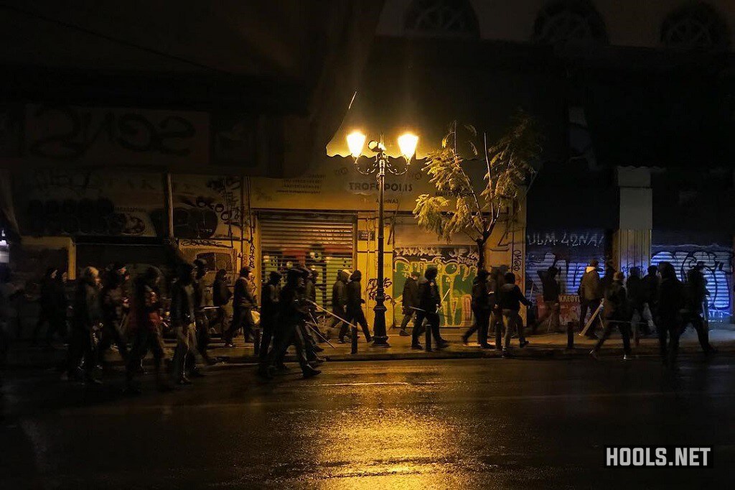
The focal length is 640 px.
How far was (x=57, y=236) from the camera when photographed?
49.8ft

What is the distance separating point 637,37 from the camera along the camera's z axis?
18500mm

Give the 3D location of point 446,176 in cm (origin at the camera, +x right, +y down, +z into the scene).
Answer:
(179, -155, 1438)

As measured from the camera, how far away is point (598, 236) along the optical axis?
17.3 meters

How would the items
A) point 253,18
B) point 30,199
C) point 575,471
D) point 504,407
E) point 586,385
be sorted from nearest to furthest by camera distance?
point 253,18 < point 575,471 < point 504,407 < point 586,385 < point 30,199

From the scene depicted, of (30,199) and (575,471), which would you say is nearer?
(575,471)

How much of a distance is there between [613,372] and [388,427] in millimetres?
5394

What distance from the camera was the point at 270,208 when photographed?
16203mm

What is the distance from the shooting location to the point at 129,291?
1300cm

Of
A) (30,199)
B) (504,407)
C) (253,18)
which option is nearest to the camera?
(253,18)

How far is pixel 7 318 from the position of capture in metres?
8.33

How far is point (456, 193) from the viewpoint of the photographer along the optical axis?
48.3ft

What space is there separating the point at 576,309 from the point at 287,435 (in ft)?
41.0

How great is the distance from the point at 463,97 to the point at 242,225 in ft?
22.1

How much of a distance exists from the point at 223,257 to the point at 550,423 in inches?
424

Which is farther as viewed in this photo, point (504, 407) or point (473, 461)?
point (504, 407)

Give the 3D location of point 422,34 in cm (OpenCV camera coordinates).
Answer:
(156, -596, 1805)

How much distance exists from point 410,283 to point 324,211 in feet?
9.71

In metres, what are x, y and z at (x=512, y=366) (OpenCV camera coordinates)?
(2.60, 2.19, 11.43)

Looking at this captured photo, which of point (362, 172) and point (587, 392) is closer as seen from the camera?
point (587, 392)

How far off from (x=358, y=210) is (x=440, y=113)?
11.1ft

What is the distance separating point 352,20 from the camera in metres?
3.06

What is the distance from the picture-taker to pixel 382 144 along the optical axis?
46.8 feet
